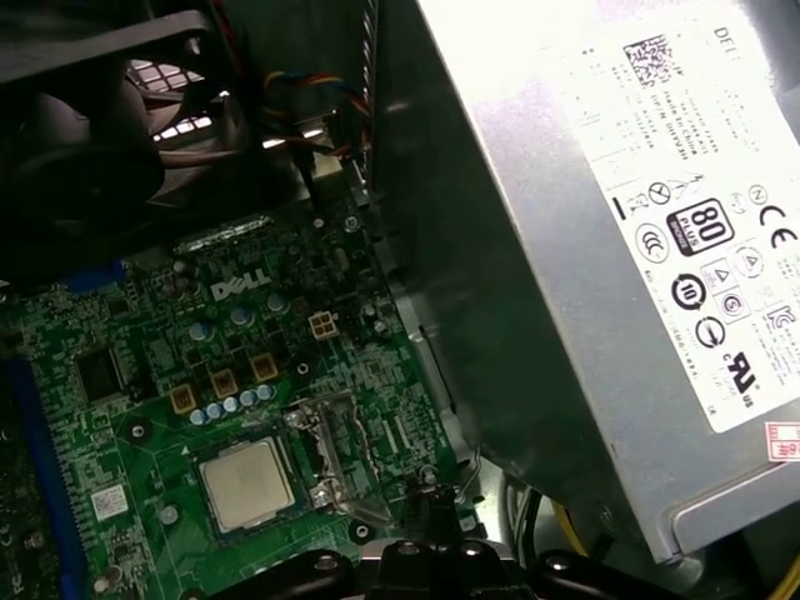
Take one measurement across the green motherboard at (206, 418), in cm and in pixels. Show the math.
Actual span ≈ 15.9 cm
Edge pixels: (60, 466), (413, 351)
Span in the image = √((413 - 60)² + (466 - 351)²) = 371 px
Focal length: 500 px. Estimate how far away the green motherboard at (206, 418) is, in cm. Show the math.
Distance from the camera = focal length × actual span / span in the image = 500 × 15.9 / 371 = 21.4 cm
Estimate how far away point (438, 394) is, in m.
0.230
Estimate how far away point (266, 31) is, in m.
0.143
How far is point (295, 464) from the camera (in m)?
0.215
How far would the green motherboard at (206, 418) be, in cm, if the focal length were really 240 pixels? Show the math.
Distance from the camera = focal length × actual span / span in the image = 240 × 15.9 / 371 = 10.3 cm
